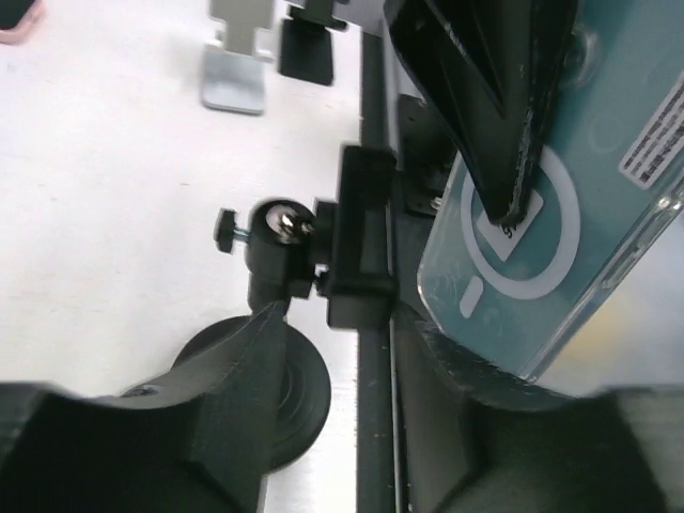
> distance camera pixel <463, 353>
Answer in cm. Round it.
10 cm
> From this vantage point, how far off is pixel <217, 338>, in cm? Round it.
30 cm
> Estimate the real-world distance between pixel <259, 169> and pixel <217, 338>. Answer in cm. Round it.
19 cm
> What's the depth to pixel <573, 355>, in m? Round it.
0.41 m
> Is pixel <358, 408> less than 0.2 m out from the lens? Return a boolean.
False
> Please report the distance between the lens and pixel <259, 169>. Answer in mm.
417 mm
